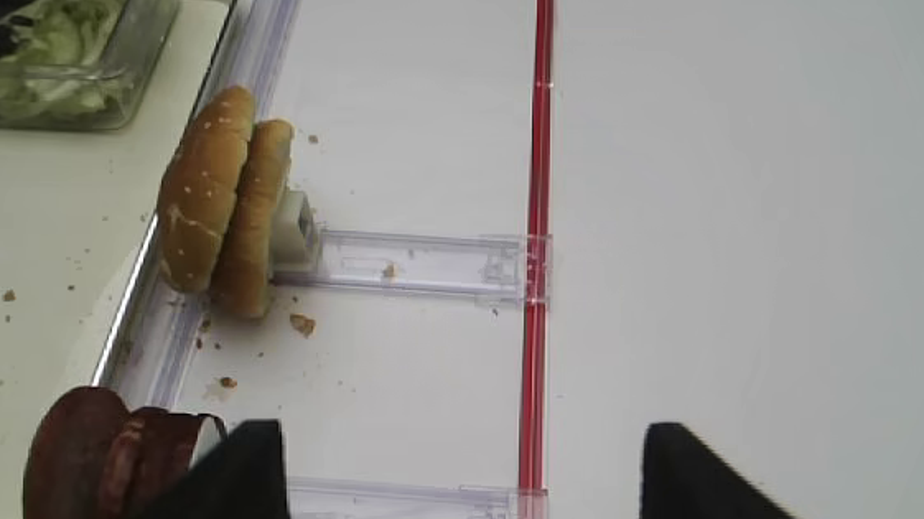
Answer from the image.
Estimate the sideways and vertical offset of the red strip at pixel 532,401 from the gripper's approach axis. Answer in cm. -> right: 3.1 cm, down: 11.6 cm
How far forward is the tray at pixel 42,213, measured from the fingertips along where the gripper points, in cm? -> approximately 29.7 cm
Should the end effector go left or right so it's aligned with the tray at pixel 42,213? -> left
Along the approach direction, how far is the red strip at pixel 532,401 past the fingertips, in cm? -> approximately 21.2 cm
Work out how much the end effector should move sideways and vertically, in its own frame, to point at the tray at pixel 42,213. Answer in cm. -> left: 21.4 cm, down: 5.5 cm
